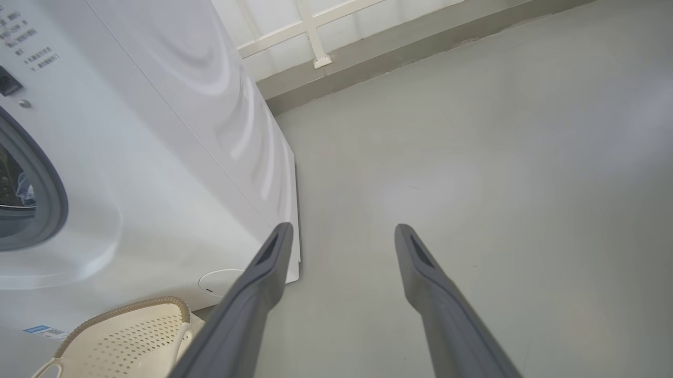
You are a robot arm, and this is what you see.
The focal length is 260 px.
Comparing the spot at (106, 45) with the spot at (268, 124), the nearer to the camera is the spot at (106, 45).
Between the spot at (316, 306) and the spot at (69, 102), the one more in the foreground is the spot at (69, 102).
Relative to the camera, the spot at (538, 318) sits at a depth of 31.9 centimetres.
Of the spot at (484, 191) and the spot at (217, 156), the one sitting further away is the spot at (484, 191).
